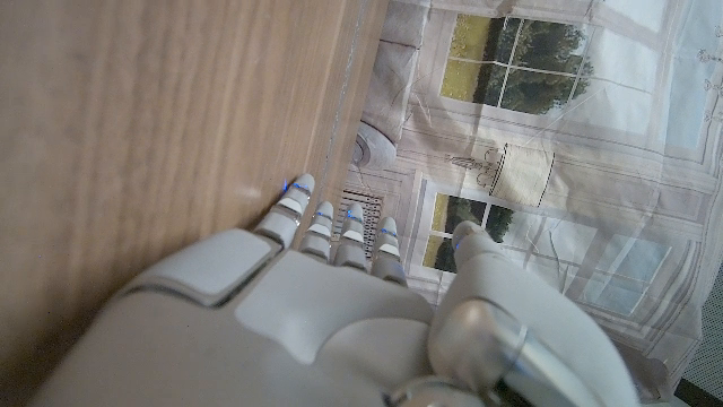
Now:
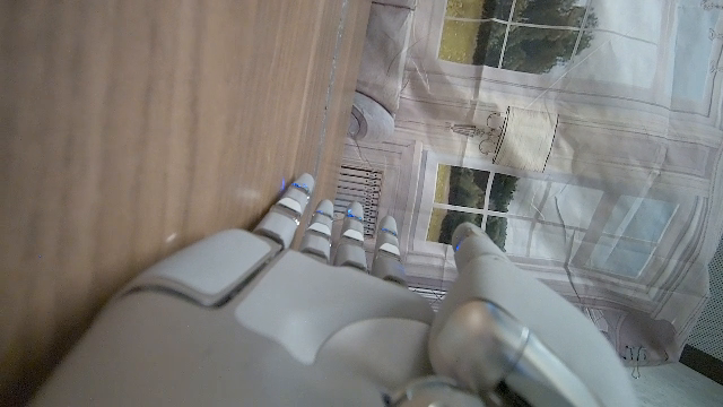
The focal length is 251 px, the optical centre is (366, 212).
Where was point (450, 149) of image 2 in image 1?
[448, 180]
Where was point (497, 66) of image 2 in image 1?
[496, 105]
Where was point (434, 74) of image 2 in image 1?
[435, 109]
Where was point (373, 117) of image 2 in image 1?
[376, 145]
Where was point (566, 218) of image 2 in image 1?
[560, 253]
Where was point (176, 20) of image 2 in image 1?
[206, 183]
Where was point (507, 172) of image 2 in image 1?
[504, 205]
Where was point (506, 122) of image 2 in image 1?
[503, 158]
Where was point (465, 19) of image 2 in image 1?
[468, 60]
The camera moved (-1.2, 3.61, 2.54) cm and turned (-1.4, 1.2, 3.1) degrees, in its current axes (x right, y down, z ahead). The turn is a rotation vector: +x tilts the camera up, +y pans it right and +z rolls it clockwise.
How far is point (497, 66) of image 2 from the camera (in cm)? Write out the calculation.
In image 1: (496, 105)
Lens distortion: small, but non-square pixels can throw off triangulation
Depth ≈ 50.4 cm
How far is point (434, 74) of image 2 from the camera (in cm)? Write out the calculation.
In image 1: (435, 109)
Lens distortion: small, but non-square pixels can throw off triangulation
Depth ≈ 52.0 cm
